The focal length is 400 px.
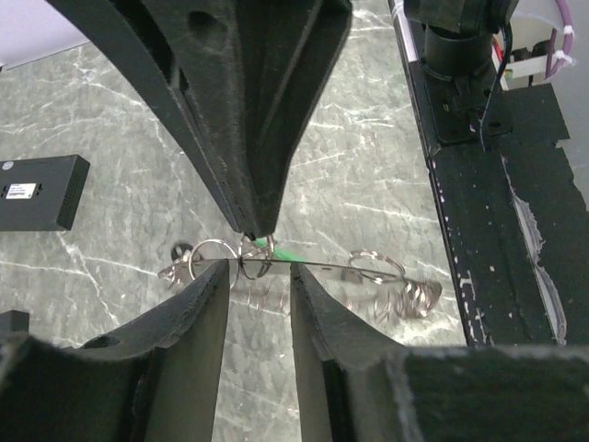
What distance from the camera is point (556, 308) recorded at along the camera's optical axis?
0.33 m

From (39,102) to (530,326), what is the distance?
0.72 metres

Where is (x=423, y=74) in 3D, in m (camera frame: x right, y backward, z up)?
(0.141, -0.443, 0.161)

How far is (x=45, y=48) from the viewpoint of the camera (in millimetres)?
702

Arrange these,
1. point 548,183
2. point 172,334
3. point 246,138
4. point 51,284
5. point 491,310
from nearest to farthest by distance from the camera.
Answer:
point 172,334 < point 246,138 < point 491,310 < point 548,183 < point 51,284

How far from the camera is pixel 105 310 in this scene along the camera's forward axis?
441 mm

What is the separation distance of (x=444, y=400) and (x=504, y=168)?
405 millimetres

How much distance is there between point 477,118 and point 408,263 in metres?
0.16

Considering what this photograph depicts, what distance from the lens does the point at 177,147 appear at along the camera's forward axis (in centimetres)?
50.4

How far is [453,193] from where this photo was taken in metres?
0.39

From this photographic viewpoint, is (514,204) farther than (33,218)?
No

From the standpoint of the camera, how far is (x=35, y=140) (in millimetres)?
583

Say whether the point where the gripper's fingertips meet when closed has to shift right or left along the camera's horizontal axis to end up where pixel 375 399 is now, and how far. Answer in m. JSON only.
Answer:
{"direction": "right", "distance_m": 0.021}

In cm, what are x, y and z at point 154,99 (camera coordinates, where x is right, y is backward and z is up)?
(-3.7, -10.3, 3.2)

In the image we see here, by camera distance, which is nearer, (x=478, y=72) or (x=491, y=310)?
(x=491, y=310)

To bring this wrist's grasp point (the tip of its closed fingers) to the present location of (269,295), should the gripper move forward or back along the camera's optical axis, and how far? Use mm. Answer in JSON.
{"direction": "forward", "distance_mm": 252}

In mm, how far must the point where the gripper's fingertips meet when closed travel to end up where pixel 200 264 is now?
297

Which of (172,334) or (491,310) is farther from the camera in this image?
(491,310)

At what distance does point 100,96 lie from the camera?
58.1 cm

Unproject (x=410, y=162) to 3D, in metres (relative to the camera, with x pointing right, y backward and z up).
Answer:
(0.119, -0.415, 0.060)

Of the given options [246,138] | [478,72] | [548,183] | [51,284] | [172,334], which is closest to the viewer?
[172,334]

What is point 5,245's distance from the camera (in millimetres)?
520

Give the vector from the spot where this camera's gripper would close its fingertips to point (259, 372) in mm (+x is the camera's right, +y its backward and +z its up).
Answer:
(-20, -225, -125)

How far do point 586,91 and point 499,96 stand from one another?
0.08m

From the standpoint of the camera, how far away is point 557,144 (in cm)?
38.1

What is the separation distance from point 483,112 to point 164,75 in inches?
14.81

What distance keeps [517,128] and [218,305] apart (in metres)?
0.39
